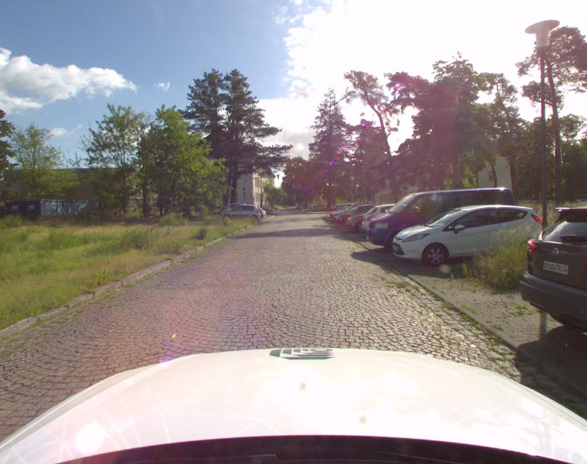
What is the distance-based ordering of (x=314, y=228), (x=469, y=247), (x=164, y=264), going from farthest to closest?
(x=314, y=228)
(x=164, y=264)
(x=469, y=247)

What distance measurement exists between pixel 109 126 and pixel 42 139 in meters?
32.9

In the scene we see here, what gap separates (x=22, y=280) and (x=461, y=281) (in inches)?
347

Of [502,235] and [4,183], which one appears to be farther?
[4,183]

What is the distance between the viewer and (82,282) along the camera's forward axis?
7172mm

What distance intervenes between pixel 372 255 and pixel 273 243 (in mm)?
4360

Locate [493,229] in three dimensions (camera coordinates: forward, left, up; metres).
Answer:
(9.73, -5.06, 0.08)

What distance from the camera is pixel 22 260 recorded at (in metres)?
10.0

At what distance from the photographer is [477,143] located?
1702 inches

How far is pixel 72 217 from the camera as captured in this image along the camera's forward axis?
2502 centimetres

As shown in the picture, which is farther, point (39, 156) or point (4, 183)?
point (4, 183)

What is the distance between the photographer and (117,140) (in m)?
33.0

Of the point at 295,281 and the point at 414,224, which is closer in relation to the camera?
the point at 295,281

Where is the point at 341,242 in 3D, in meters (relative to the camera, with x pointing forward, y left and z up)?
(15.18, -1.89, -0.40)

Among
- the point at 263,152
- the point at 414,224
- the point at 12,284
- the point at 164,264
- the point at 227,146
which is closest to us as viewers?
the point at 12,284

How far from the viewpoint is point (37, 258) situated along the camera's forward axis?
1017 cm

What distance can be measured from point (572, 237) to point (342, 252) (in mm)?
8495

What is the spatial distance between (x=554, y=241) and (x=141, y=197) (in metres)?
35.1

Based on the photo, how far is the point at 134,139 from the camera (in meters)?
31.1

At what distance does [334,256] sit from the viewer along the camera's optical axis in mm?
11430

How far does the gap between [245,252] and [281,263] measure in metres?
2.95

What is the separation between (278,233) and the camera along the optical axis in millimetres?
19548

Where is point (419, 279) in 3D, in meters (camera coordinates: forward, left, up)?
(8.00, -2.59, -0.95)
